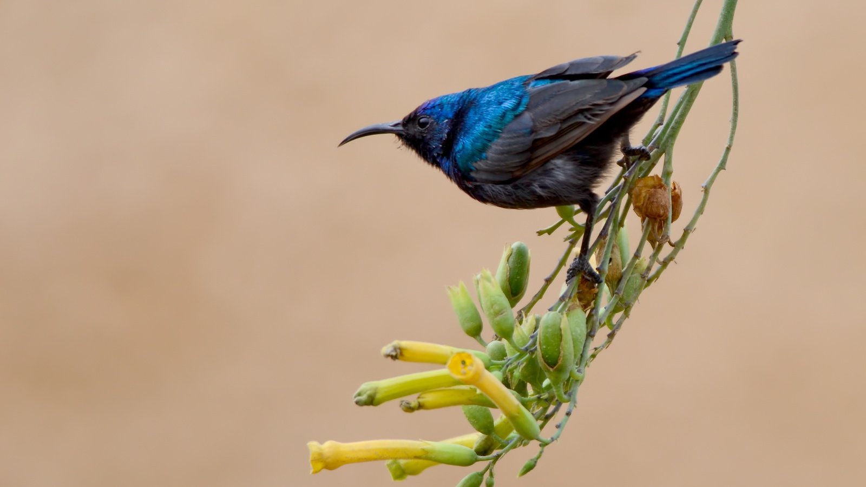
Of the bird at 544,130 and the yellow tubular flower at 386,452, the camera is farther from the bird.
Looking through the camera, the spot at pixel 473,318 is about 12 inches away.
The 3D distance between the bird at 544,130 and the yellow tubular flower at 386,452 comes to 5 inches.
